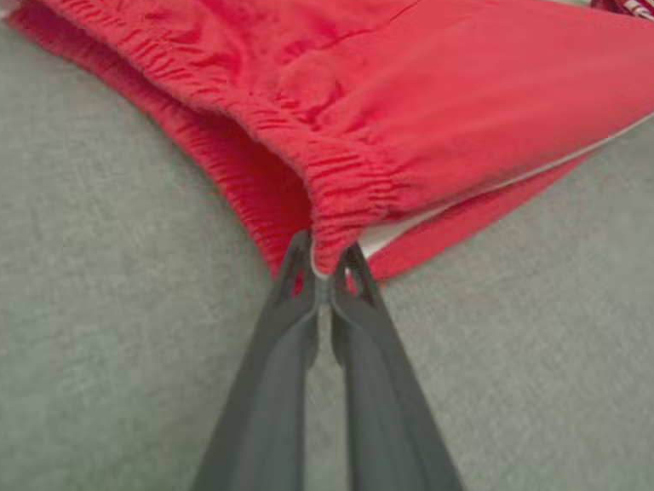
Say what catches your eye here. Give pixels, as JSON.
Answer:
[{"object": "elastic waistband", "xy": [335, 183]}]

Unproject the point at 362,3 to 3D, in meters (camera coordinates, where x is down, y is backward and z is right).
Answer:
(-0.116, -0.191, 0.017)

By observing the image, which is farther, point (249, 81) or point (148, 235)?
point (249, 81)

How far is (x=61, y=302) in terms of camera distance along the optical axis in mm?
116

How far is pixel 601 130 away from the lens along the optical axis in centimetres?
19.8

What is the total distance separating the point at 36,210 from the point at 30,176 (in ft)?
0.04

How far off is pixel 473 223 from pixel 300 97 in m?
0.09

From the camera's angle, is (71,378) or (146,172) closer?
(71,378)

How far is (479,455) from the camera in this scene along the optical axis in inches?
5.12

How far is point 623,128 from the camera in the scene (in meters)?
0.21

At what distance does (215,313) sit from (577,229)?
16.6 centimetres

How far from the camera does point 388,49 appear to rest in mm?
182

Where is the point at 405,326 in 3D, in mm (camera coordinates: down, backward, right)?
(27, -142, 27)

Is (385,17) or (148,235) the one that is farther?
(385,17)

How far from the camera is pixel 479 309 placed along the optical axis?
0.15m

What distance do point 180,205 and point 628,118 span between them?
22.4 cm

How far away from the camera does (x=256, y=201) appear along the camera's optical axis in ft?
0.46

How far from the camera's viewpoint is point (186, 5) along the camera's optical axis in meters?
0.17
